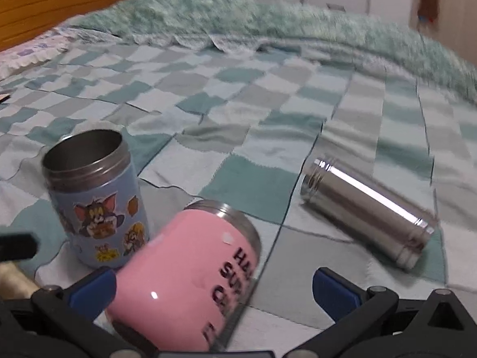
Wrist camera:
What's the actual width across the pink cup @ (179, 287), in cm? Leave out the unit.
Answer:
7.7
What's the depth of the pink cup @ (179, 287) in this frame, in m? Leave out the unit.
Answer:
0.179
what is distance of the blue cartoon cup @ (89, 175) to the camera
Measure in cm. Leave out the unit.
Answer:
21.4
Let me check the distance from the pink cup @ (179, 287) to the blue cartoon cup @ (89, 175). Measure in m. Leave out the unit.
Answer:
0.108
